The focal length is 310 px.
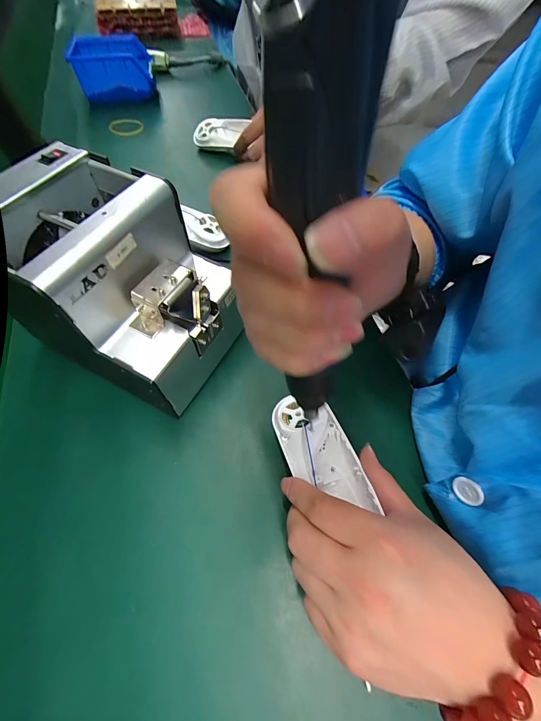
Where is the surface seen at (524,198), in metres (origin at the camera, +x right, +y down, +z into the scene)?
(0.143, -0.091, 0.175)

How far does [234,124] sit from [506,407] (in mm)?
548

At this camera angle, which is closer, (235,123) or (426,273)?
(426,273)

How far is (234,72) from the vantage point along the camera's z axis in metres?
0.681

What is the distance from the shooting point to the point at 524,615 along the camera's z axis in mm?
161

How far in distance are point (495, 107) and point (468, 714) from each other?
0.376 metres

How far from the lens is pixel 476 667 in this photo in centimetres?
15.2

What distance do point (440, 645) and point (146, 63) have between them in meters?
0.902

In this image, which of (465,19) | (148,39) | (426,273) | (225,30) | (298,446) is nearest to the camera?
(298,446)

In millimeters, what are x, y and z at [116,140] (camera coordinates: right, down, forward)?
(-287, -411, 580)

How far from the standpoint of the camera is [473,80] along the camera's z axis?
0.467 metres

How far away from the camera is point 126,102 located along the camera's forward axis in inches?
23.24

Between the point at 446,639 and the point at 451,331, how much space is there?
233mm

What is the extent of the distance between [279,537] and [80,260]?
24.6 cm

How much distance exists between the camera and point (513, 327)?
0.201 metres

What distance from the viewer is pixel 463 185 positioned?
0.768ft

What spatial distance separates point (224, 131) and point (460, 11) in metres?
0.327

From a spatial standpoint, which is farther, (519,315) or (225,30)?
(225,30)

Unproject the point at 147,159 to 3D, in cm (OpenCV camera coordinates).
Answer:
(-23.8, -39.0, 60.5)

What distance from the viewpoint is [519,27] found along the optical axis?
0.392 m

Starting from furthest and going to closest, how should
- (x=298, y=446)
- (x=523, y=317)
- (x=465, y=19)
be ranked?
(x=465, y=19) → (x=298, y=446) → (x=523, y=317)

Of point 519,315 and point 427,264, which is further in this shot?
point 427,264

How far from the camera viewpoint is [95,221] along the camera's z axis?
0.698ft
